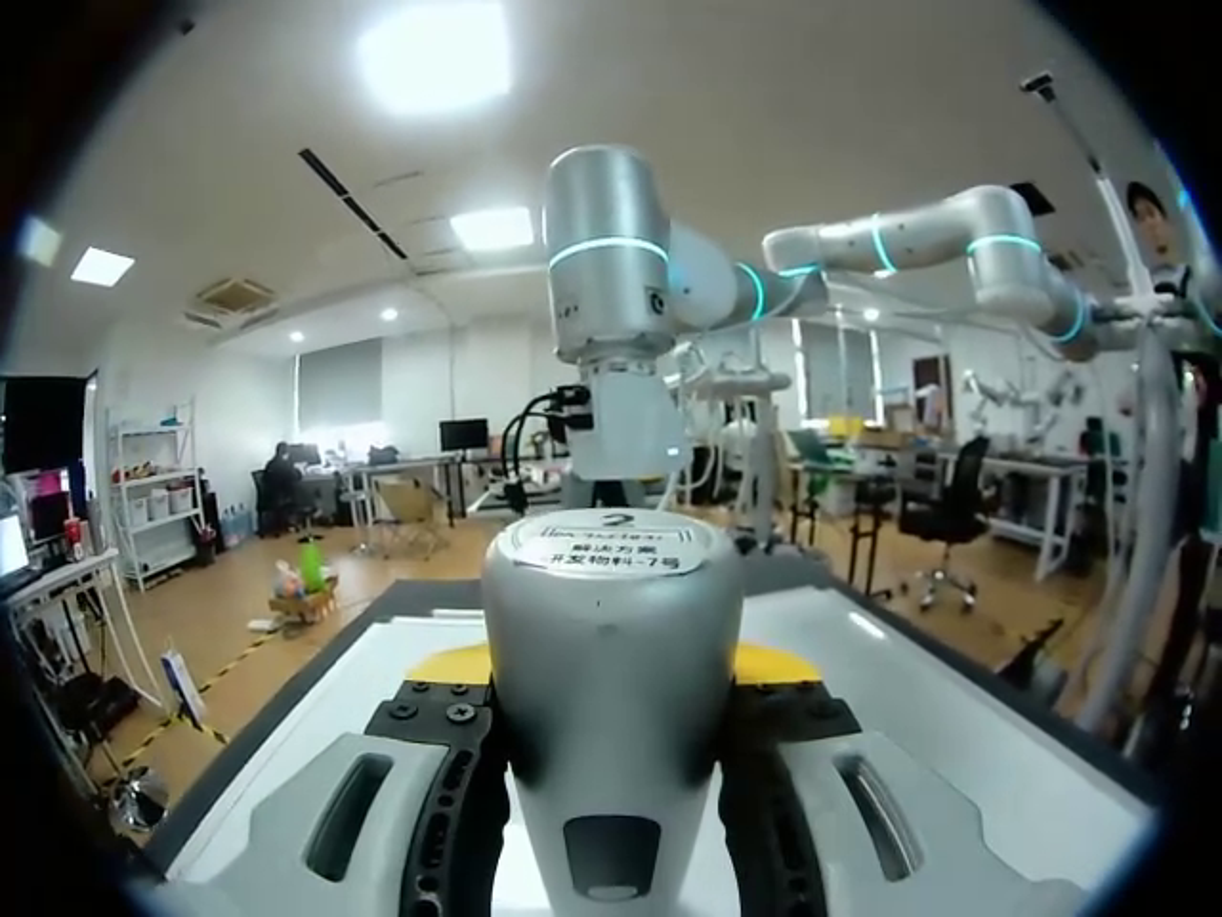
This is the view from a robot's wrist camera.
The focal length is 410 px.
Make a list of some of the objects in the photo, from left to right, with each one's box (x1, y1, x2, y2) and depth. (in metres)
- black office chair: [252, 470, 323, 543]; 3.739 m
- black monitor: [288, 443, 323, 466]; 4.008 m
- green bottle: [300, 541, 325, 594]; 1.918 m
- beige chair: [374, 478, 445, 560]; 3.087 m
- black monitor: [439, 418, 489, 453]; 4.421 m
- black office chair: [899, 437, 989, 613]; 1.551 m

